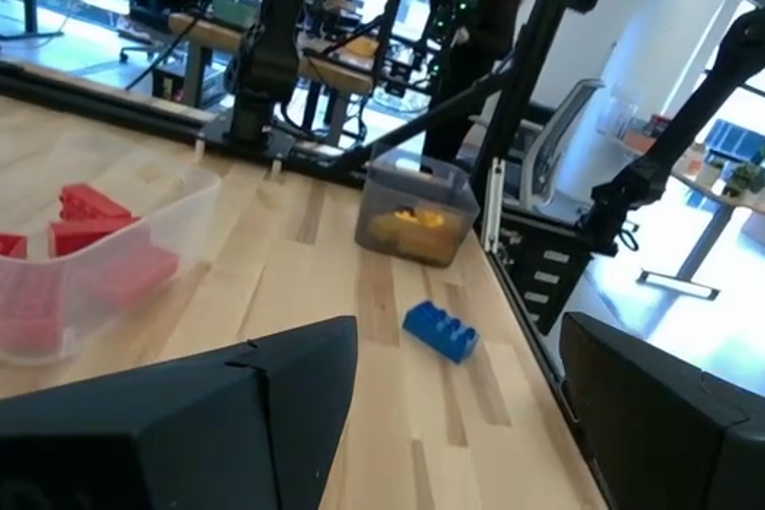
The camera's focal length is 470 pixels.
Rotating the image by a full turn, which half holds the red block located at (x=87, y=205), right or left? Left
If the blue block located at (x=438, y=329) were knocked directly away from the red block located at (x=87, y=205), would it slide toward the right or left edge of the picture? Right
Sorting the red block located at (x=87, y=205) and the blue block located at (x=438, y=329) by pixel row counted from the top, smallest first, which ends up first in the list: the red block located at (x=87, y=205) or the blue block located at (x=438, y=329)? The red block
